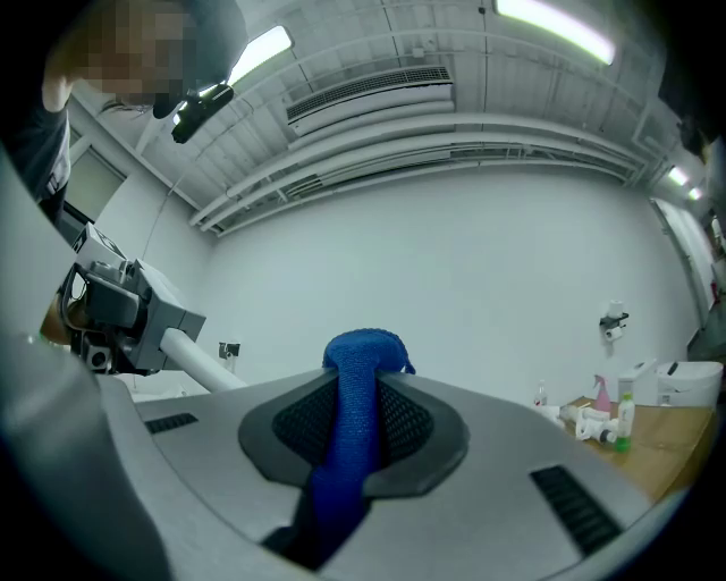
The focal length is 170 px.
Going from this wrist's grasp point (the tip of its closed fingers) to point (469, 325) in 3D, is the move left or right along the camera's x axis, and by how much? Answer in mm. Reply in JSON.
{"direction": "right", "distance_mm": 605}

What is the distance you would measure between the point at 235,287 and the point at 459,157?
2577 mm

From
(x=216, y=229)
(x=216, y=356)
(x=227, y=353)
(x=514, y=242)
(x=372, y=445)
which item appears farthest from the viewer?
(x=216, y=229)

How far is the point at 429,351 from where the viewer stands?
85.7cm

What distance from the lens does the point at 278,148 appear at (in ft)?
4.469

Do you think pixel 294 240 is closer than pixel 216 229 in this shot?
Yes

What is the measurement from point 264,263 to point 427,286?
145.1 cm

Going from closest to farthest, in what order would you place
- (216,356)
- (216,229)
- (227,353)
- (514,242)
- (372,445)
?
(372,445), (514,242), (227,353), (216,356), (216,229)

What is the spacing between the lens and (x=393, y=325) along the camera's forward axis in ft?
3.183

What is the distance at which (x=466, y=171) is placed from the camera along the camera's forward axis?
126.0cm

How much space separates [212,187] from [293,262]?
1.726 metres

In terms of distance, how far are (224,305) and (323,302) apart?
1.244 meters

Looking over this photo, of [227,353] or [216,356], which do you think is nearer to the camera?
[227,353]

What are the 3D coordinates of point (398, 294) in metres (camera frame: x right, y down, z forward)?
(0.233, 0.053, 1.034)

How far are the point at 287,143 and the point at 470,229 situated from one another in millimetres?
1828

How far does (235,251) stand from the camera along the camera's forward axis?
1.831 meters

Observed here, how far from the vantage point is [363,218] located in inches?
53.74

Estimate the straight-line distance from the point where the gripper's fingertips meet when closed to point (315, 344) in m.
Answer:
1.051

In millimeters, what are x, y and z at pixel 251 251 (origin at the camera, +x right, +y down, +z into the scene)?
(-1218, -385, 1701)

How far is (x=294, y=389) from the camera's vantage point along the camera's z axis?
0.236 feet

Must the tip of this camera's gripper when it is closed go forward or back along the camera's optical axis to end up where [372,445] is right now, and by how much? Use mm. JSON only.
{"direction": "back", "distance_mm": 29}

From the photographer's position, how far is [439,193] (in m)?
1.249

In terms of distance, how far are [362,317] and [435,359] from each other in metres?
0.483

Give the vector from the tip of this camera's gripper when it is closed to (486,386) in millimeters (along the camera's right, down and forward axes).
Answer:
(653, 466, 585)

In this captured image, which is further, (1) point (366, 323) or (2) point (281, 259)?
(2) point (281, 259)

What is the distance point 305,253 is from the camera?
1404 millimetres

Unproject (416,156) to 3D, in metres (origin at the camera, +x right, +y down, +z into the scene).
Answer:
(0.498, -1.152, 1.266)
